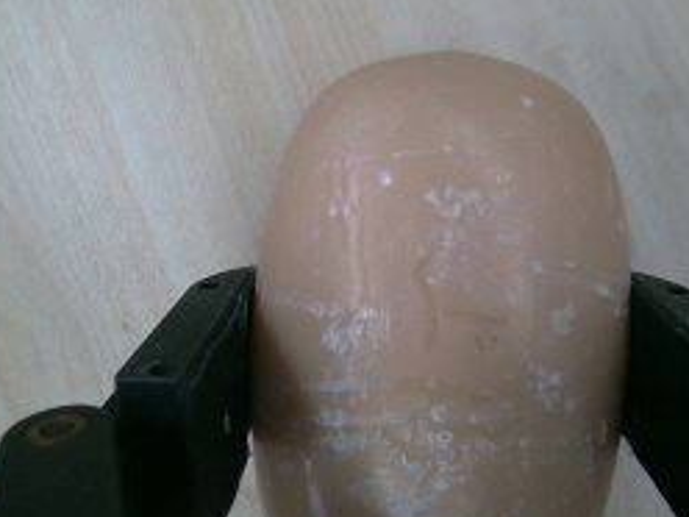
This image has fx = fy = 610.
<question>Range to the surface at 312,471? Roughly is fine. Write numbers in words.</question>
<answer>Eight centimetres</answer>
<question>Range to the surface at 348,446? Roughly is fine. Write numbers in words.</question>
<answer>Seven centimetres</answer>
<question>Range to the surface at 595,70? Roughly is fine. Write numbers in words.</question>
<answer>Twelve centimetres</answer>
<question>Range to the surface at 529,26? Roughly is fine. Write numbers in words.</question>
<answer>Twelve centimetres</answer>
